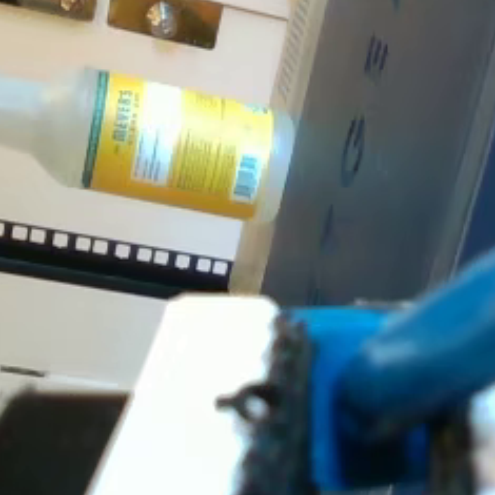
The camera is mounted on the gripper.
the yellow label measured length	95 millimeters
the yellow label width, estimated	63 millimeters
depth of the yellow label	708 millimeters
